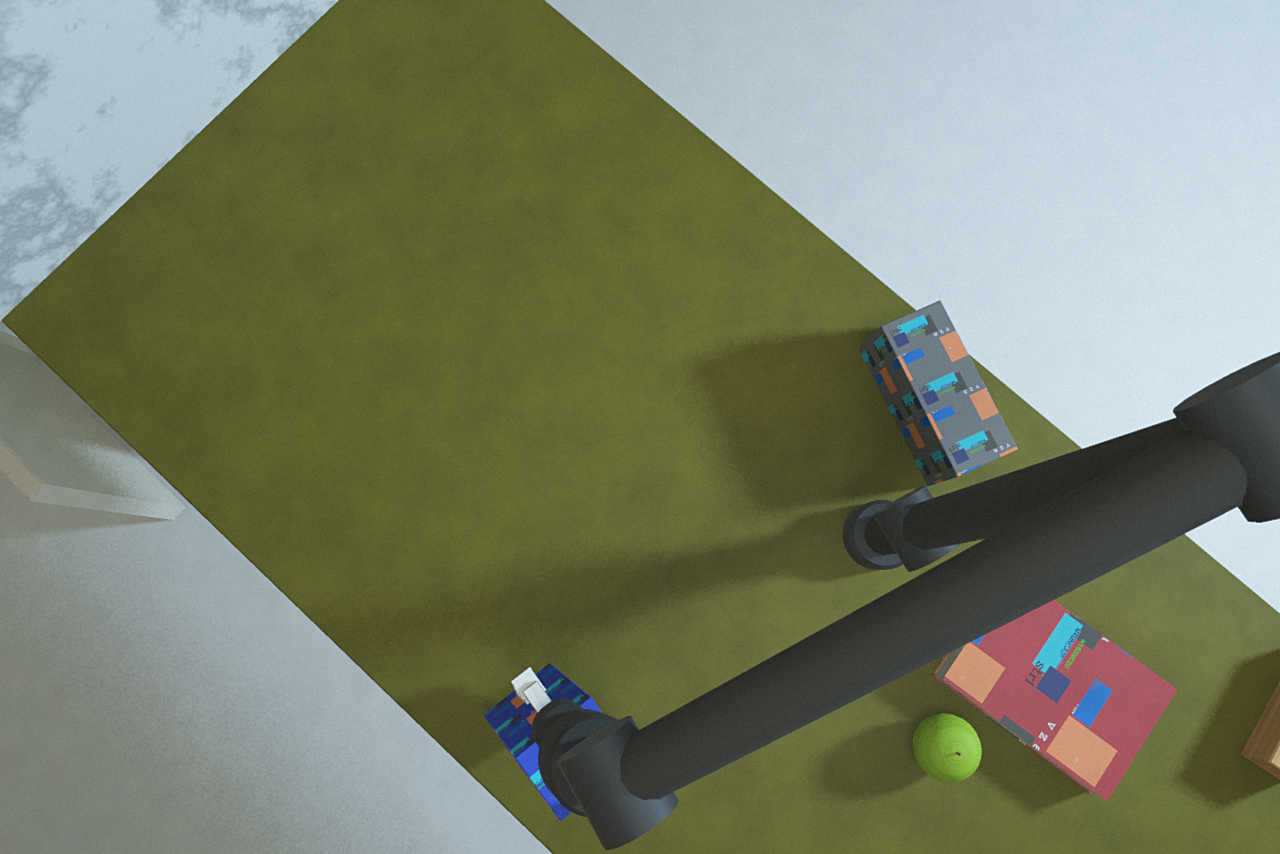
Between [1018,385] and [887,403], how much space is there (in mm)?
1032

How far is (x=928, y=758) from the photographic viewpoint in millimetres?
854

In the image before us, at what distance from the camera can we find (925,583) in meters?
0.46

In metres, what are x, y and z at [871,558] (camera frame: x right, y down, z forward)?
(0.227, 0.129, 0.897)

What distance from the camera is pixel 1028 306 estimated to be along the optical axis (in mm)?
1878

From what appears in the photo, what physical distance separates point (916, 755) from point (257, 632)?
4.393ft

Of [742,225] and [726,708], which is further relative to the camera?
[742,225]

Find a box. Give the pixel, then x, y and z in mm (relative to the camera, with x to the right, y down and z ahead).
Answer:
(936, 394), at (281, -31, 869)

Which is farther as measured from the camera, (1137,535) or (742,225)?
(742,225)

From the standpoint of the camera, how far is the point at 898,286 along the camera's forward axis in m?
1.88

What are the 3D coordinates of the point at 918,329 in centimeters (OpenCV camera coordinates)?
(26.7, -9.4, 87.9)

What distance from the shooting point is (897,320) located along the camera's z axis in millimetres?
881

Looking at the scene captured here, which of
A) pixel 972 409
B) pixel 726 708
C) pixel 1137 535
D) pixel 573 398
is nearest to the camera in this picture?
pixel 1137 535

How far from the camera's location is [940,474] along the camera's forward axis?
895 millimetres

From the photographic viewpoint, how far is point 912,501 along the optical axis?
2.550 ft

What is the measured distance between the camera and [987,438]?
33.95 inches

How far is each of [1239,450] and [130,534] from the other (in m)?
1.89

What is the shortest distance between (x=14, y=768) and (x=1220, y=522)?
7.749 feet
